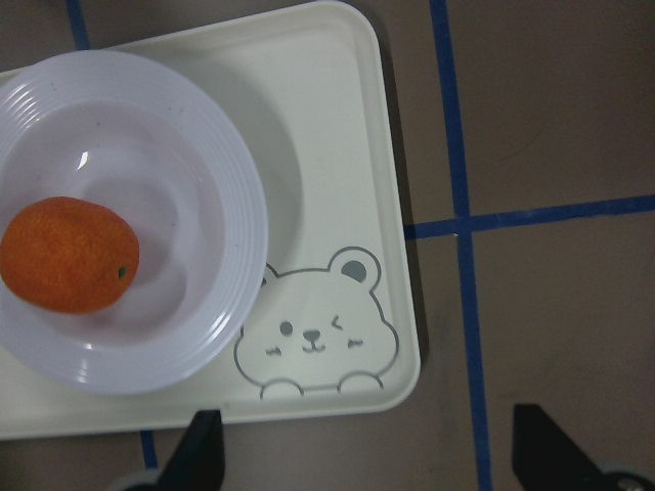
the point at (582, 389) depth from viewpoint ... 30.8 cm
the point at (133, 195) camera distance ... 32.1 cm
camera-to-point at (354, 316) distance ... 32.0 cm
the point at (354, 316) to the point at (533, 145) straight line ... 15.7 cm
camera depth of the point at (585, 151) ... 29.1 cm
